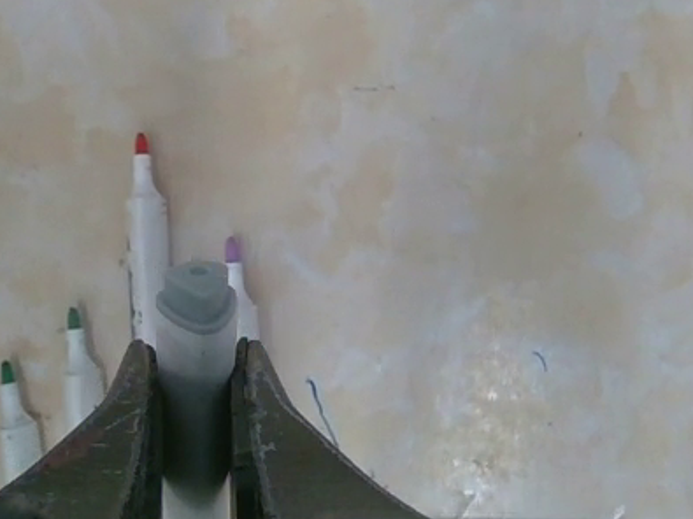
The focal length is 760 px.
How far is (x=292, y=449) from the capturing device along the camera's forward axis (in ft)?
0.301

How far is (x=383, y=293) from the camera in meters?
0.233

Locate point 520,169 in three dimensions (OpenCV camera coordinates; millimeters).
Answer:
(50, -27, 235)

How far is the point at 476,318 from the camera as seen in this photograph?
23.5 cm

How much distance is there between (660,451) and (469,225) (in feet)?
0.283

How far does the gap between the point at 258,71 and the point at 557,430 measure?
140 millimetres

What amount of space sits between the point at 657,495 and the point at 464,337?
7.2 centimetres

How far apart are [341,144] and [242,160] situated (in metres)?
0.030

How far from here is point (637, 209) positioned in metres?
0.237

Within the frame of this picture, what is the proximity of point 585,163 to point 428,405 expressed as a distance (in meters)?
0.085

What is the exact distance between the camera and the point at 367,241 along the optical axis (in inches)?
9.16

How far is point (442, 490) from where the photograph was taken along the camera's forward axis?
0.772 feet

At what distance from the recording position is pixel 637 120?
23.6cm

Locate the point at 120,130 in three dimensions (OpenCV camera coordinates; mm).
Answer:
(-71, -40, 228)

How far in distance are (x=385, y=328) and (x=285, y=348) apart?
0.031 m

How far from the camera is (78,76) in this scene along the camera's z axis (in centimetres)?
22.7

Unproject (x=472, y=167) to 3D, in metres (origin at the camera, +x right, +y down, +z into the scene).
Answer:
(0.036, -0.027, 0.234)

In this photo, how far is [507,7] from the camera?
0.234 metres
